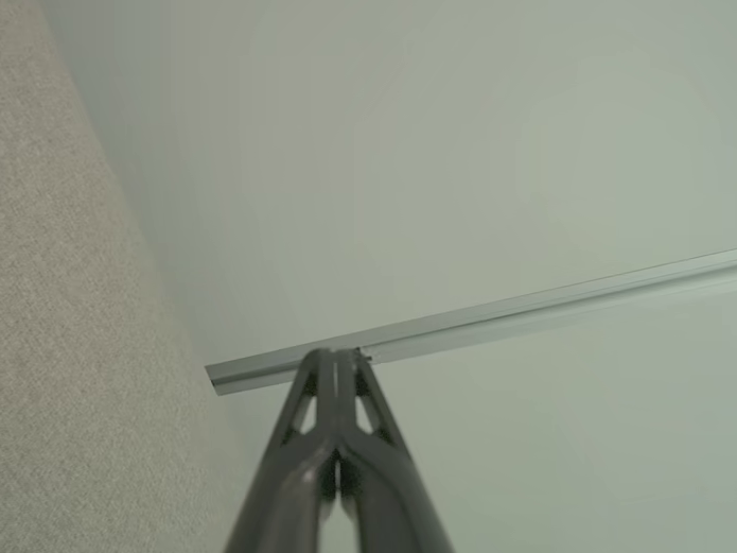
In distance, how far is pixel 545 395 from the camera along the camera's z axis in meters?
0.72

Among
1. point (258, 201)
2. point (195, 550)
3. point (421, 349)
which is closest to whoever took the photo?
point (195, 550)

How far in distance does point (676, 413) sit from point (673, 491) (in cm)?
15.7

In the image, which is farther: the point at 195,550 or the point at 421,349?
the point at 421,349

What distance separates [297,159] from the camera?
1.824 ft

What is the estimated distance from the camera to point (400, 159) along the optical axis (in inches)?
22.08

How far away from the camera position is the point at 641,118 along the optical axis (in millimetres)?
547

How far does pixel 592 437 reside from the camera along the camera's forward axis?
75.1 centimetres

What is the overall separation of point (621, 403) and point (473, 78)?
0.48m

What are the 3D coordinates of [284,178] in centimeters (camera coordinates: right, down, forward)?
(-9.1, -10.6, 56.9)

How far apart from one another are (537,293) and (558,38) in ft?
0.93

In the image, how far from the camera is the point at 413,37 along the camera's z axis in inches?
19.95

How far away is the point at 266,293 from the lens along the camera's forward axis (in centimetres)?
64.6

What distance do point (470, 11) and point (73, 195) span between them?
0.39 m

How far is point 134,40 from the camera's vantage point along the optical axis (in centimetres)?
51.1

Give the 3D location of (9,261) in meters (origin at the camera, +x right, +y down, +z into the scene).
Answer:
(-0.154, -0.006, 0.216)

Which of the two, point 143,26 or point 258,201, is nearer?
point 143,26

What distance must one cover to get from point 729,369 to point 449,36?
56.9 centimetres

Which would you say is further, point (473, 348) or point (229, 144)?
point (473, 348)

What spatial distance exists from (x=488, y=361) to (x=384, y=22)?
16.73 inches

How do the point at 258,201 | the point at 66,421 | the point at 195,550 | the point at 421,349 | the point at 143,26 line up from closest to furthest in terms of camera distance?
the point at 66,421, the point at 195,550, the point at 143,26, the point at 258,201, the point at 421,349

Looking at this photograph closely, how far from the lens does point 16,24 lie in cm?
26.5

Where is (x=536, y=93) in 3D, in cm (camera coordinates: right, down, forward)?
(16.7, -18.2, 53.2)
